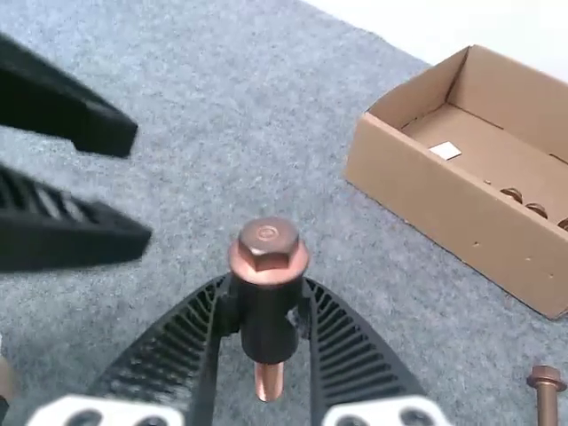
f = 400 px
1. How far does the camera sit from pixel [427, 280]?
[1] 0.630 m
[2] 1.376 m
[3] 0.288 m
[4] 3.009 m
3
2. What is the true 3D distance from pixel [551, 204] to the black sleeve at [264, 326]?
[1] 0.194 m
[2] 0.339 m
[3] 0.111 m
2
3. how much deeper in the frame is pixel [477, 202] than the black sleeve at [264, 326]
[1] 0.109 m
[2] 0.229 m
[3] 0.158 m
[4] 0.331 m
3
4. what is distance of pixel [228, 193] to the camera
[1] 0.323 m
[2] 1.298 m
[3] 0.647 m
1
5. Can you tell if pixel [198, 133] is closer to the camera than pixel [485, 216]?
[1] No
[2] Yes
1
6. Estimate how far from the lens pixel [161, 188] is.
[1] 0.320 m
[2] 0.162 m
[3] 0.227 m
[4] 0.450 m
1
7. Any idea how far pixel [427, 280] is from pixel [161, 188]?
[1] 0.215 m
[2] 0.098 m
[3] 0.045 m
1
